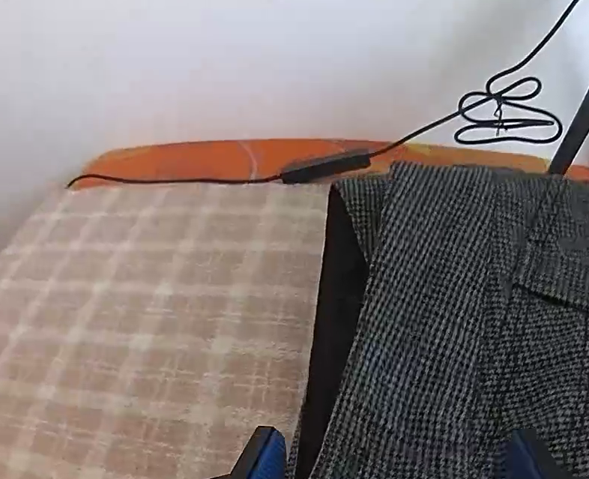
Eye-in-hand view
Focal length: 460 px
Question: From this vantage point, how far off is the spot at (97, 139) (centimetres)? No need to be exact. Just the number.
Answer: 46

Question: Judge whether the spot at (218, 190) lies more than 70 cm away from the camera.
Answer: no

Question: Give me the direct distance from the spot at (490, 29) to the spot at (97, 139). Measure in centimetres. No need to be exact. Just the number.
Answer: 39

